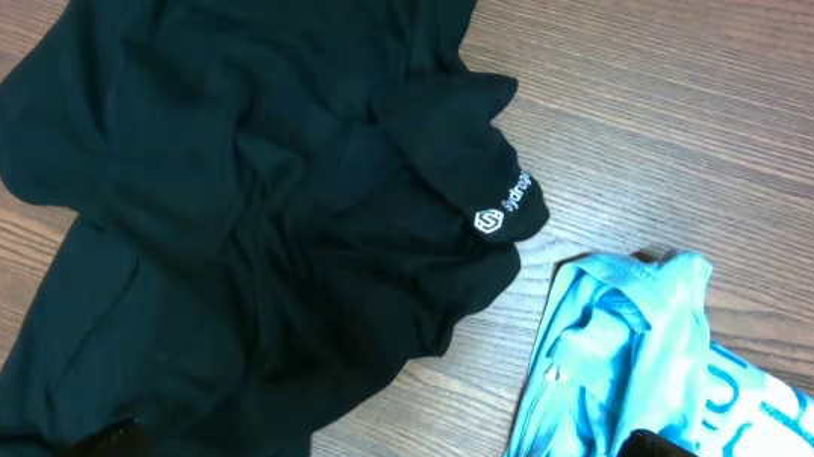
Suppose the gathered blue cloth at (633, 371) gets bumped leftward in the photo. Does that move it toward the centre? yes
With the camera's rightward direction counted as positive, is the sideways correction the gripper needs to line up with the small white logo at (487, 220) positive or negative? positive
